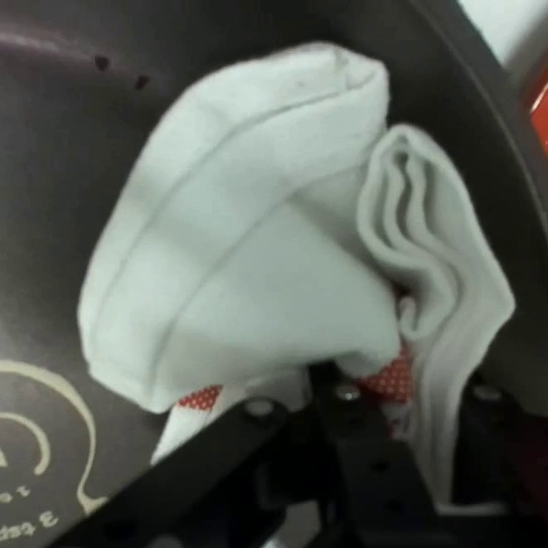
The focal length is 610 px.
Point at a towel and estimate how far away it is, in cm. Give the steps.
Location: (293, 254)
Edges: (116, 207), (493, 337)
Span in pixels = sqrt((493 - 116)^2 + (337 - 207)^2) = 399 px
Actual span: about 9.0 cm
Distance = focal length * actual span / span in pixels = 610 * 9.0 / 399 = 13.8 cm
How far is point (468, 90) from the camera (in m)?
0.146
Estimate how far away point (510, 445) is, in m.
0.104
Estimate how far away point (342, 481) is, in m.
0.097
